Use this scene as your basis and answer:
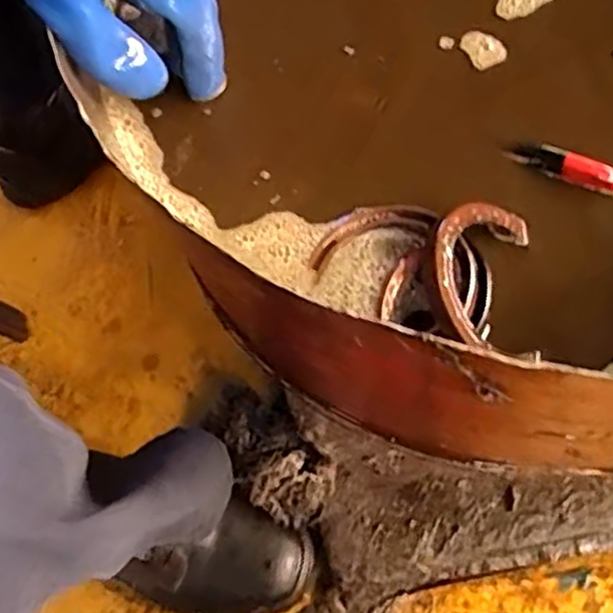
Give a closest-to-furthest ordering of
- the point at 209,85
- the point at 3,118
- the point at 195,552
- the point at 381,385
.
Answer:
1. the point at 381,385
2. the point at 209,85
3. the point at 195,552
4. the point at 3,118

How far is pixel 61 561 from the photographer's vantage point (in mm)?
280

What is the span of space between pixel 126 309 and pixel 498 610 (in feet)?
1.398

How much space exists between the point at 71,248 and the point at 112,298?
0.080m

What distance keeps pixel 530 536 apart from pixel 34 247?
55.3cm

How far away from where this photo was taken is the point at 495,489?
0.603 metres

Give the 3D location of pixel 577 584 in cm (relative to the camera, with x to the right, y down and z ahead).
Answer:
(21.5, 22.0, 59.5)

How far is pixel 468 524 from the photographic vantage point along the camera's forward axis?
592mm

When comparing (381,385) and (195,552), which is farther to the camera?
(195,552)

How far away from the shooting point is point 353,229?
36.9cm

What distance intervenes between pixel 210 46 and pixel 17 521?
0.259 metres

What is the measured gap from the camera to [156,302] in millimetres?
707

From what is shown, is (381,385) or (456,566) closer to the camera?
(381,385)

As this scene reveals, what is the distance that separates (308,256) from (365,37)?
0.185 metres

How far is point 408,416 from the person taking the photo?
1.291ft

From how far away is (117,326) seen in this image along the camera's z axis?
70.8 centimetres

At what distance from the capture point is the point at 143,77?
0.378m

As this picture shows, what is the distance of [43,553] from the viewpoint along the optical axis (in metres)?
0.264

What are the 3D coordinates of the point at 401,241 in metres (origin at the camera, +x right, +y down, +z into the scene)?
(0.048, -0.034, 0.367)

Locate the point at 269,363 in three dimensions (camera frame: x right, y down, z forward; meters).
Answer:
(-0.024, 0.035, 0.457)

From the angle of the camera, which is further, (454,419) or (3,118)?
(3,118)

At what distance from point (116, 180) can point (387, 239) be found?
48.7 cm

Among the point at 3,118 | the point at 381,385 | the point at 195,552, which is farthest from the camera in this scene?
the point at 3,118
